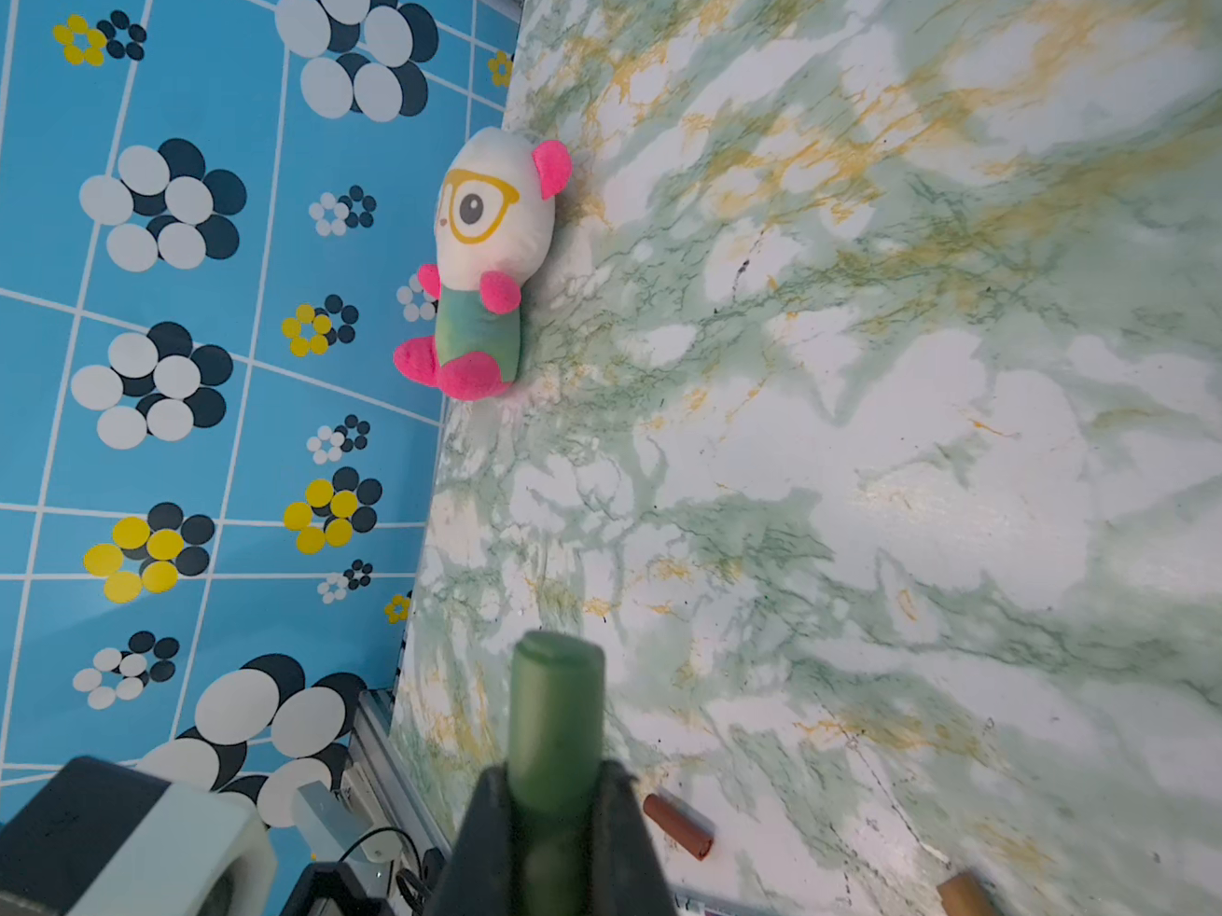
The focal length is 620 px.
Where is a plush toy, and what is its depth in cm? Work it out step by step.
Position in the image: (505, 180)
Edges: (437, 250), (530, 276)
Apparent span = √((530 - 437)² + (276 - 250)²) = 97 px
Actual span ≈ 7.3 cm
Distance = focal length × actual span / apparent span = 620 × 7.3 / 97 = 46.7 cm
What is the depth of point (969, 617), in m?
0.235
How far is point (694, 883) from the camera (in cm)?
32.1
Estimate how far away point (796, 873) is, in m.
0.278
